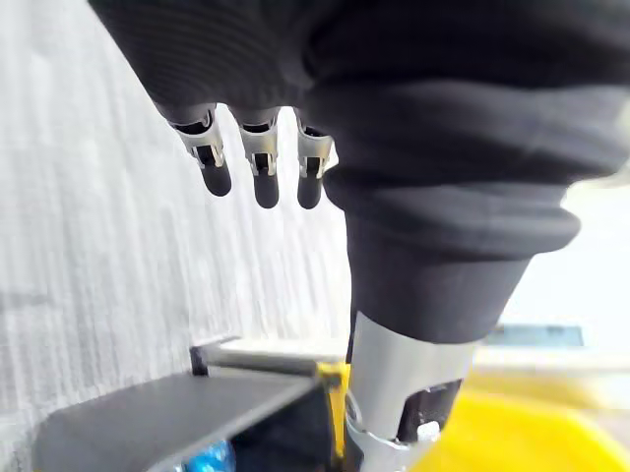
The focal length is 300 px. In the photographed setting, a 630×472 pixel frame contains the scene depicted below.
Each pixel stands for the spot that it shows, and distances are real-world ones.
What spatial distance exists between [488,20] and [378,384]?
0.106m

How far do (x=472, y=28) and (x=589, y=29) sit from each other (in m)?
0.017

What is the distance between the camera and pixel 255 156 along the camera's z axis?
6.23 inches

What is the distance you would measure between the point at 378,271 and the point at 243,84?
6.0cm

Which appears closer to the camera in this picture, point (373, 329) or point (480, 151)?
point (480, 151)

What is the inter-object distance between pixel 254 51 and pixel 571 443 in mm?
353

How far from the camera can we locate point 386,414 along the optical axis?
0.368 feet

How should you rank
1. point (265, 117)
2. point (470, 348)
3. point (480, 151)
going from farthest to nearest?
point (265, 117), point (470, 348), point (480, 151)

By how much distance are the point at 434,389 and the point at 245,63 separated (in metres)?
0.113

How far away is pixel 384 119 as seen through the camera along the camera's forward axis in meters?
0.055

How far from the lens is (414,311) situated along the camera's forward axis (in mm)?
75

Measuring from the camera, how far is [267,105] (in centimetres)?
8.9

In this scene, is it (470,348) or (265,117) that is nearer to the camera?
(470,348)

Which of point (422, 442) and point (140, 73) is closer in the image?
point (140, 73)

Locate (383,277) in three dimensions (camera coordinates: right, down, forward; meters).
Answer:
(0.015, 0.008, 0.076)

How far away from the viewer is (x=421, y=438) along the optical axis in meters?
0.115

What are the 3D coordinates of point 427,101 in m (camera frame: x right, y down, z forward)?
(0.018, -0.024, 0.051)

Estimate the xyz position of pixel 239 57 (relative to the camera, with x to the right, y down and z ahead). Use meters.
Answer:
(-0.019, -0.042, 0.067)

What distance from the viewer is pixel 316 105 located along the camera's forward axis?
0.214ft

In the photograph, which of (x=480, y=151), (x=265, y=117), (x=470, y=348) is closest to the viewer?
(x=480, y=151)

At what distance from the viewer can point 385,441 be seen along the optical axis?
0.388 feet

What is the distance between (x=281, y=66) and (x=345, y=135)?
2.1 cm

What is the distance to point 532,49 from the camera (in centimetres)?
4.3
